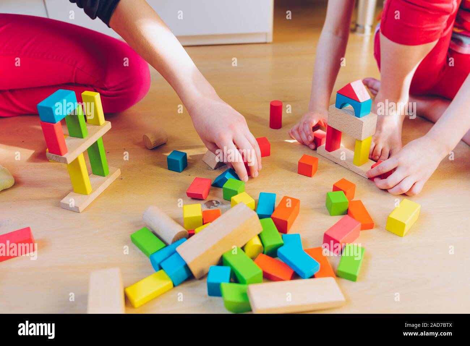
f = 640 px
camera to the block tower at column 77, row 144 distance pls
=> approximately 84.4 cm
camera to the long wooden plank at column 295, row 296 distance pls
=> approximately 71.7 cm
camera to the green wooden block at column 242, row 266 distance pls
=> approximately 75.3 cm
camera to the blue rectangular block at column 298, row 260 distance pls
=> approximately 75.7 cm
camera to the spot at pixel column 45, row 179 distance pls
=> approximately 94.8 cm
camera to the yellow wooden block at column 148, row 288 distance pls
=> approximately 74.0 cm
